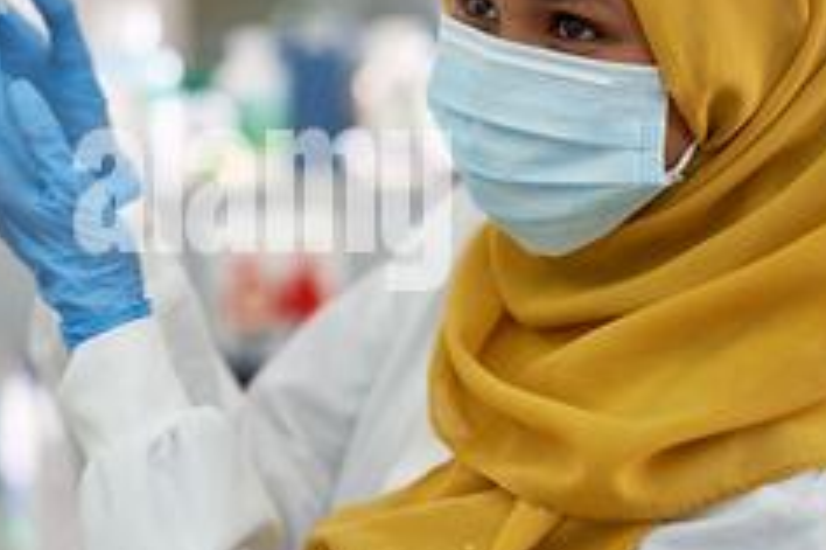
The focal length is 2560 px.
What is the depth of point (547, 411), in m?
1.480
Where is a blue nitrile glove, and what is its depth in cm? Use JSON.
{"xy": [36, 183], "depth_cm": 151.0}
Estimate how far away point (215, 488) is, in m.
1.484
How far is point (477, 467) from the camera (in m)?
1.517
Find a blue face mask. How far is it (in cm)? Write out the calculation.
Location: (551, 134)
Opposite edges: (432, 71), (656, 194)
Size in pixels = √((656 - 432)² + (194 - 71)²) = 256 px
Real size ≈ 14.6 cm
Depth = focal length · real size / size in pixels = 2560 · 14.6 / 256 = 146.0 cm
